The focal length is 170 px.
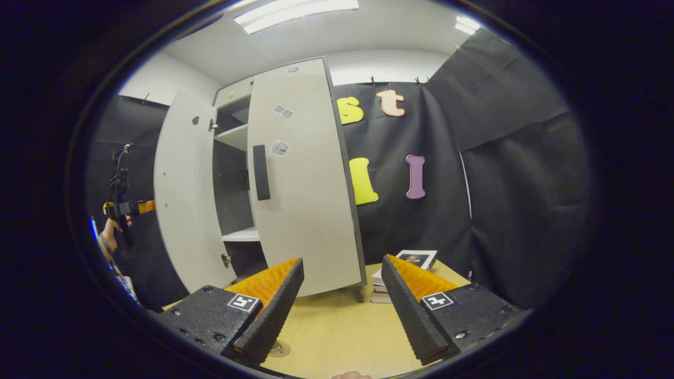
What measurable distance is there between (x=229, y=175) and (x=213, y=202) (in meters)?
0.183

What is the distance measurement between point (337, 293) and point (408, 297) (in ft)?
2.236

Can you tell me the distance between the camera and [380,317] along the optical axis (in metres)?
0.405

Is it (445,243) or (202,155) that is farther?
(445,243)

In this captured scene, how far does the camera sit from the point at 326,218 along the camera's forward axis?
46.3cm

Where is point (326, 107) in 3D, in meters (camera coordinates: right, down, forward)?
(-0.037, -0.307, 0.467)

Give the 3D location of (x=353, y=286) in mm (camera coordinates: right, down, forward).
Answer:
(51, 344, 476)

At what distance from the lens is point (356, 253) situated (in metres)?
0.472

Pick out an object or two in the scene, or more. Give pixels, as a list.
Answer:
- small round disc [277,347]
- wooden table [337,327]

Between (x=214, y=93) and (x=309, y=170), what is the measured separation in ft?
2.201

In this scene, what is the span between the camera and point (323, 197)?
46.1 centimetres

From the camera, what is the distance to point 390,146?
972mm

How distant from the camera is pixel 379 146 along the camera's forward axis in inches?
38.49

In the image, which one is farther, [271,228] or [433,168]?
[433,168]

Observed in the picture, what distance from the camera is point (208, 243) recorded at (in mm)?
431

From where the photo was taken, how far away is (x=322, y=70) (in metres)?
0.478

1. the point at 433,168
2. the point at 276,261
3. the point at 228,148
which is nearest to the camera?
the point at 276,261
